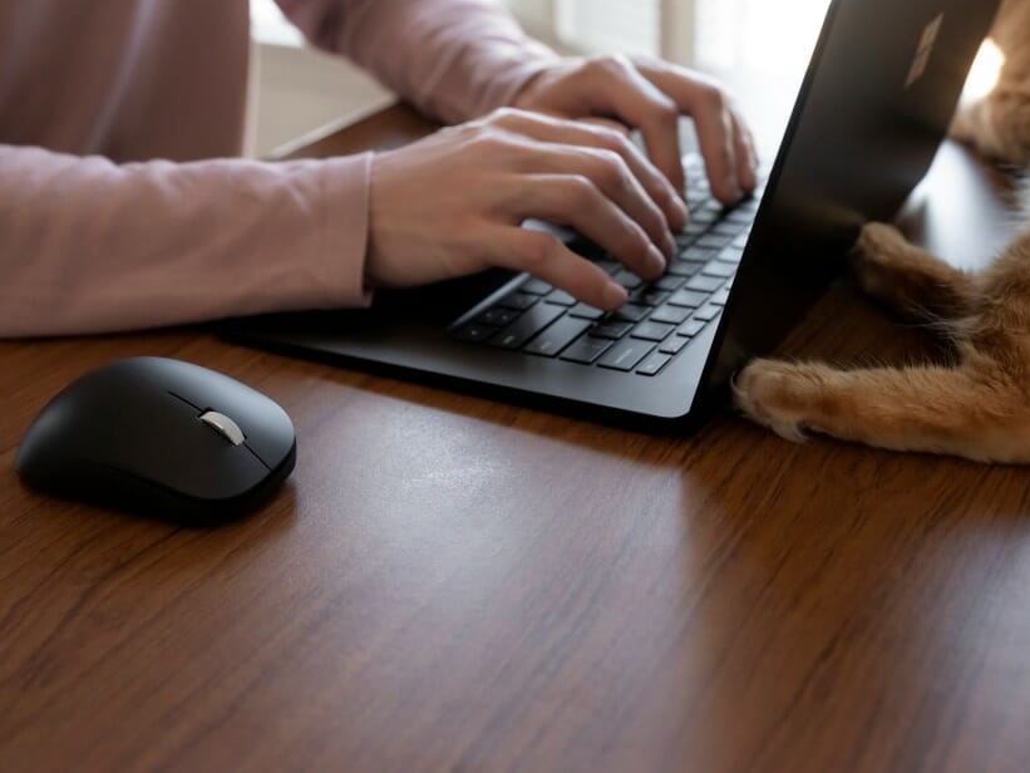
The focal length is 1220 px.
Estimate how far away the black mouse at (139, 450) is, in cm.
62.5
